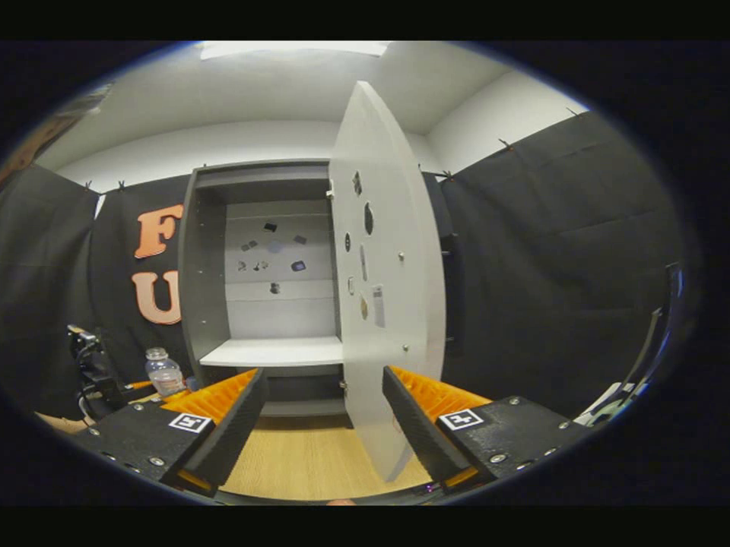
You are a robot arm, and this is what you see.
Checking pixel 192,242 against pixel 323,288, the one with less depth is pixel 192,242.
From the viewpoint of this photo, pixel 254,435 is 220 mm away.
The scene depth at pixel 290,371 is 350 mm.
In this image, pixel 286,298 is behind pixel 241,169 by roughly 90 mm.
Pixel 331,408 sits 260 mm from the camera.
In the real scene, pixel 323,288 and pixel 286,298 are separated by 60 mm, point to point.
